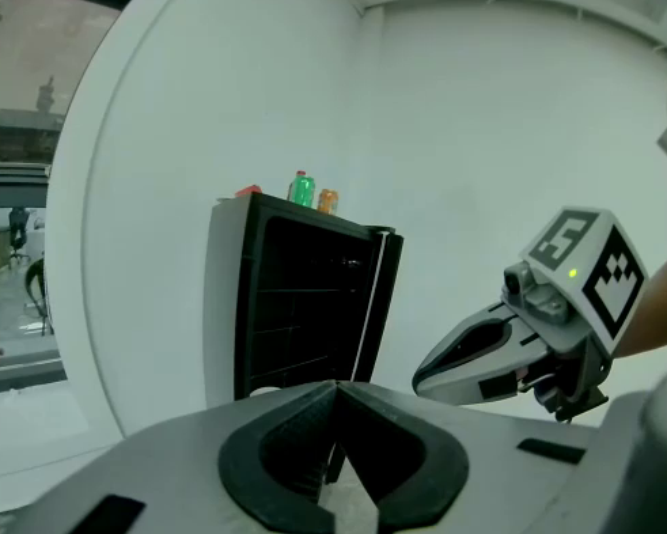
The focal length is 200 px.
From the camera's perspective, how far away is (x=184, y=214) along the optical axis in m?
0.47

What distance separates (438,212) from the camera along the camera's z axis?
30.58 inches

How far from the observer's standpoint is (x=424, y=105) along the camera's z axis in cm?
78.6

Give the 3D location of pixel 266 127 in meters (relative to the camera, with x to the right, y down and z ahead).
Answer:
(-0.219, -0.472, 0.605)

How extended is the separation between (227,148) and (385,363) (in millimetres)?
1031

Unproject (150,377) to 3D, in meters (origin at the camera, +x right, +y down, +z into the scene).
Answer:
(-0.544, 0.313, 0.430)

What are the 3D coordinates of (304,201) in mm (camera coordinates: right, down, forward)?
(-77, -178, 547)

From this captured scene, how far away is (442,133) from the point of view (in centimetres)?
75.3

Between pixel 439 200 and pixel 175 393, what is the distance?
1201mm

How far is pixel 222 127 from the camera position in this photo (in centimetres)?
49.4

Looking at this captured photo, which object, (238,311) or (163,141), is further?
(163,141)

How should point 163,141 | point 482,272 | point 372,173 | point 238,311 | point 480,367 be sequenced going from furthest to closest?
1. point 372,173
2. point 482,272
3. point 163,141
4. point 238,311
5. point 480,367

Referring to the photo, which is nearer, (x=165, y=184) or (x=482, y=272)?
(x=165, y=184)

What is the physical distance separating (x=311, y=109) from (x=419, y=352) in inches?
43.67

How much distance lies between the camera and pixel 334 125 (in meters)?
0.85

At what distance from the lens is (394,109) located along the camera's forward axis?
859 mm

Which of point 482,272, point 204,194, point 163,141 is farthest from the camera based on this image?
point 482,272

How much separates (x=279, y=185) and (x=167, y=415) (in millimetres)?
886

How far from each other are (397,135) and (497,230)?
0.60m

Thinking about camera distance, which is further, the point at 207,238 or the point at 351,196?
the point at 351,196

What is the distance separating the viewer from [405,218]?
84.6cm

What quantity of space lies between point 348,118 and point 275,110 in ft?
1.46

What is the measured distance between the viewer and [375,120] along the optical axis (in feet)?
2.98
